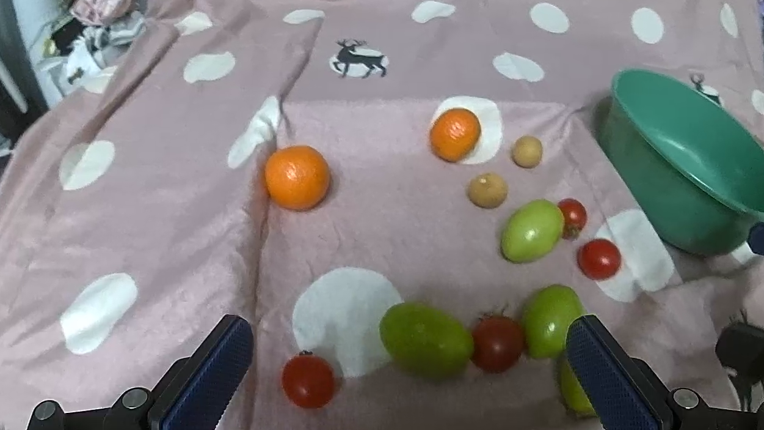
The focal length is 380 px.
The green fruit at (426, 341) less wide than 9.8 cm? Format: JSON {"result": true}
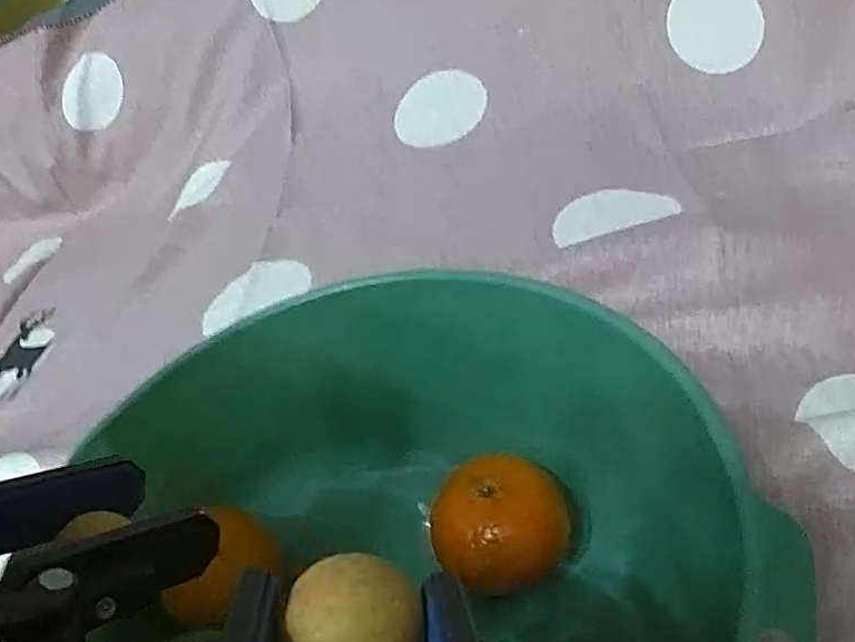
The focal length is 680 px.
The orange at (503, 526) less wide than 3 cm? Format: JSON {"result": false}
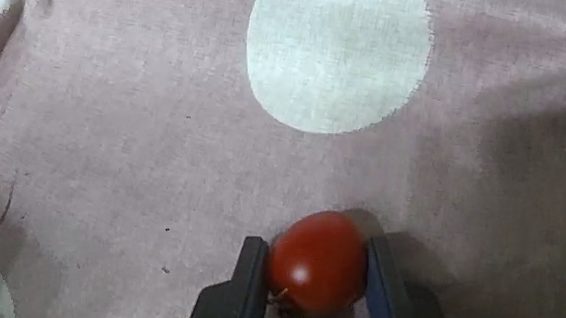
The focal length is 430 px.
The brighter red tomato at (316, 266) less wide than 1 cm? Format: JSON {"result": false}
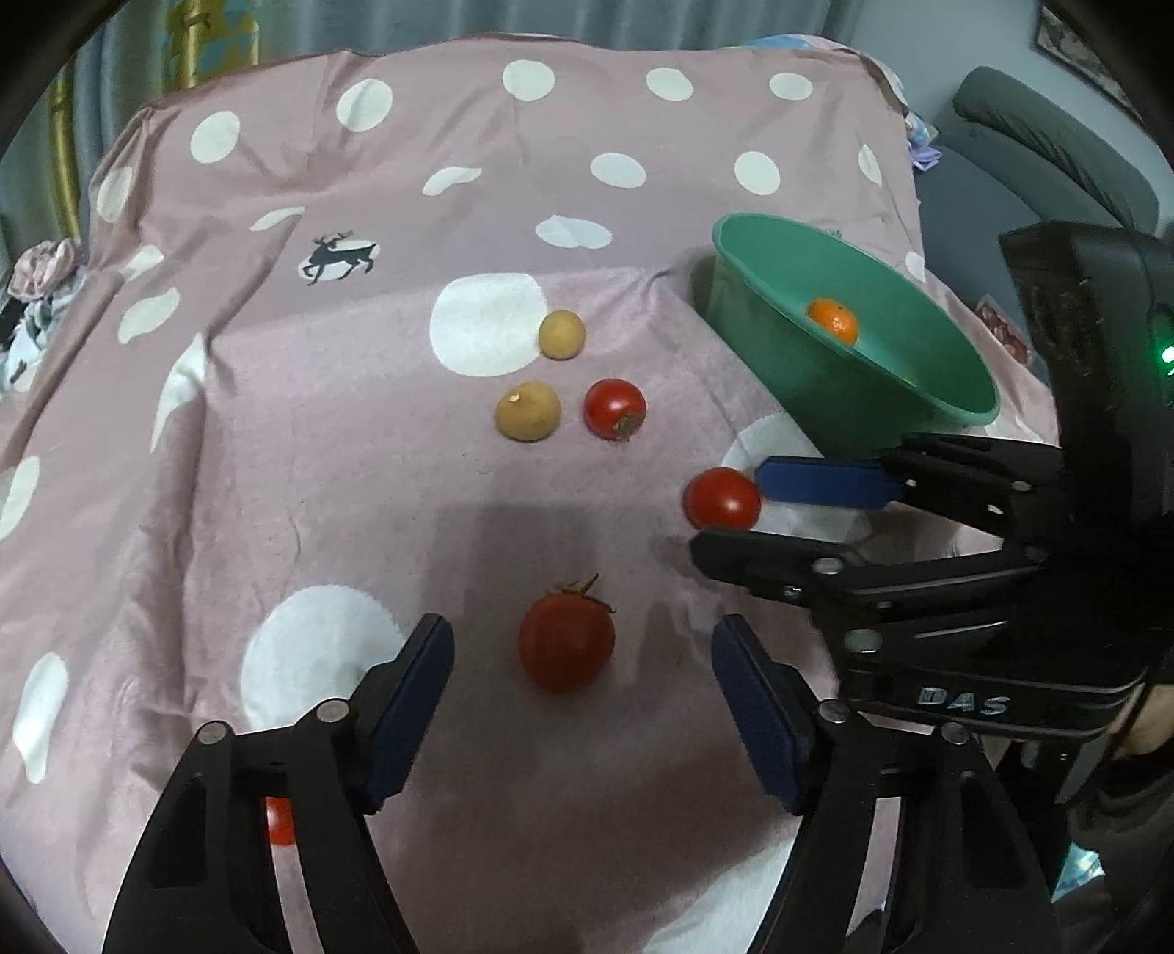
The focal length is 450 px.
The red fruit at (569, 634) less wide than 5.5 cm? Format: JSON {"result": true}
